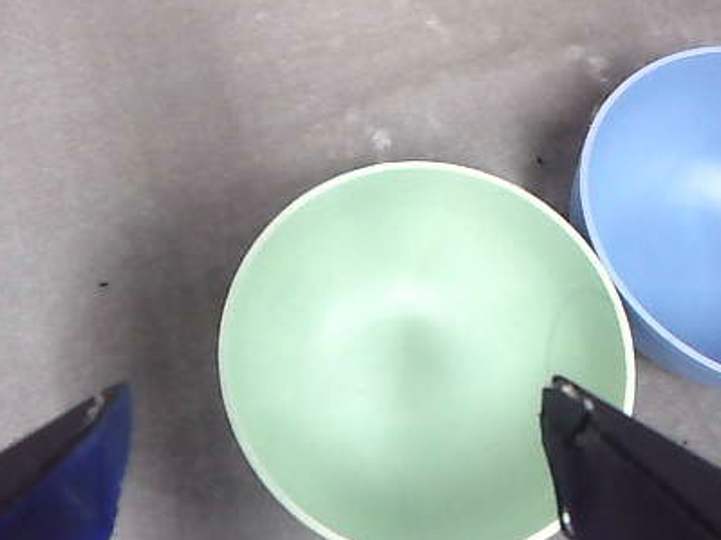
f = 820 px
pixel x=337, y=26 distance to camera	44 cm.
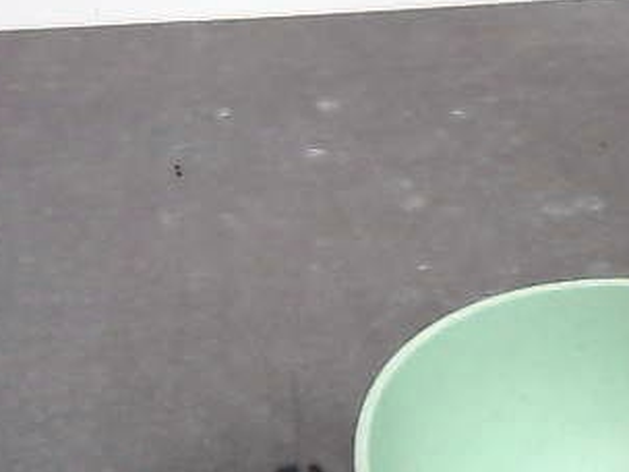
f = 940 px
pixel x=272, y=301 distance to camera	40 cm.
